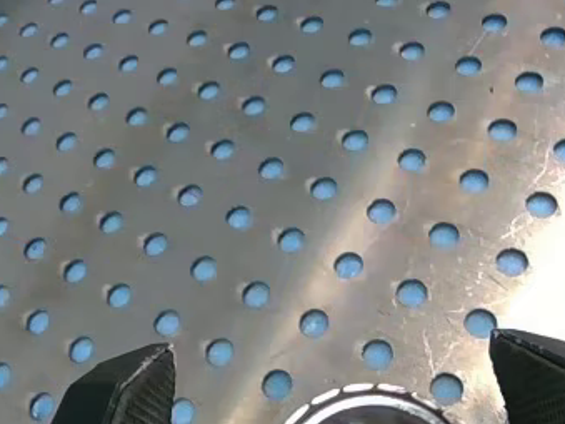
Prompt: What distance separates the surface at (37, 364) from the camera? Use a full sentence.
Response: From where the picture was taken, the surface at (37, 364) is about 15.0 centimeters away.

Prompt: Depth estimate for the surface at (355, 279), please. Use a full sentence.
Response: The camera sees the surface at (355, 279) at a depth of 14.2 centimeters.

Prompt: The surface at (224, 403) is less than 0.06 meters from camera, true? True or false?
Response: False

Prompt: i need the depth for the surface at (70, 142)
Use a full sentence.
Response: The surface at (70, 142) has a depth from the camera of 18.7 centimeters.

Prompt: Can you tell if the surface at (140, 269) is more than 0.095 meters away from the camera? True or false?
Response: True

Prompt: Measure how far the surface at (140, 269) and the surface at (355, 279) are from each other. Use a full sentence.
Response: The segment joining the surface at (140, 269) and the surface at (355, 279) has a length of 5.2 centimeters.

